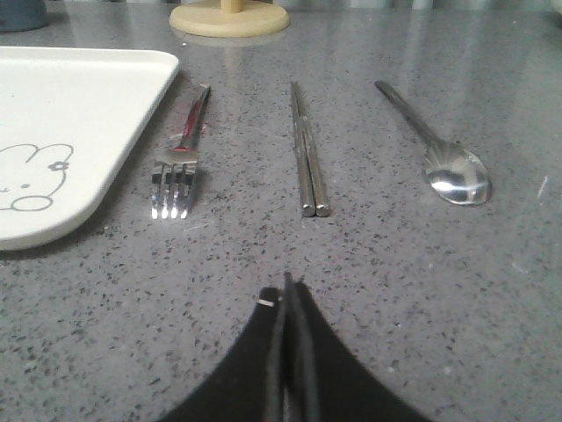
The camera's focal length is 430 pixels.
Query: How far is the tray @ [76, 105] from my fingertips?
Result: 28 cm
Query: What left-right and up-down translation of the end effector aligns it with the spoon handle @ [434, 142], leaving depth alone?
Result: 10 cm to the right, 1 cm up
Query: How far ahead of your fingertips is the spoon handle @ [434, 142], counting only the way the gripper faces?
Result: 19 cm
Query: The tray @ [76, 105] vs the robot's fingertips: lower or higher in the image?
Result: higher
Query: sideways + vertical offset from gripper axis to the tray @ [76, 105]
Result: 16 cm to the left, 2 cm up
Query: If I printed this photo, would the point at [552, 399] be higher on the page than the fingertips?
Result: no
